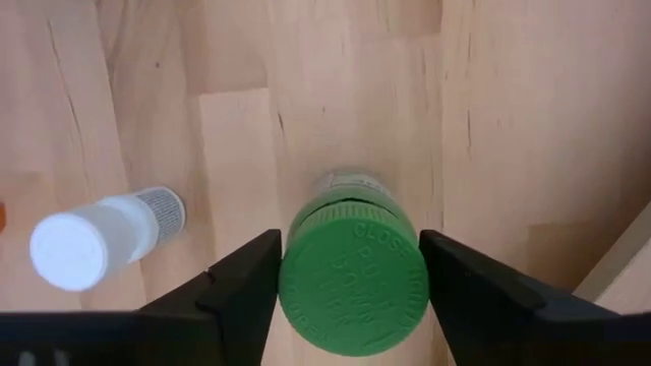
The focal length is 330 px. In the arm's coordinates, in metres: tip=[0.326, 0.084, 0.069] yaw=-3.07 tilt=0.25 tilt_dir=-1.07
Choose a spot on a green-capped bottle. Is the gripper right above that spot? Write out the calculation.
Green-capped bottle: pixel (353, 290)
Going straight down, the gripper lands at: (355, 241)
Offset right in the image ≈ -0.001 m
Offset up in the image ≈ -0.008 m
Image right, in the arm's axes = (cos(yaw), sin(yaw)) = (cos(-3.07), sin(-3.07)) = (-0.997, -0.072)
Image up, in the arm's axes = (-sin(yaw), cos(yaw)) = (0.072, -0.997)
Move = offset right × image right + offset up × image up = -0.001 × (-0.997, -0.072) + (-0.008) × (0.072, -0.997) = (0.000, 0.008) m
Goal = tip + move = (0.326, 0.084) + (0.000, 0.008) = (0.326, 0.092) m
Distance to move = √(0.000² + 0.008²) = 0.008 m
Lined up (within 0.02 m)? 0.008 < 0.02, so yes
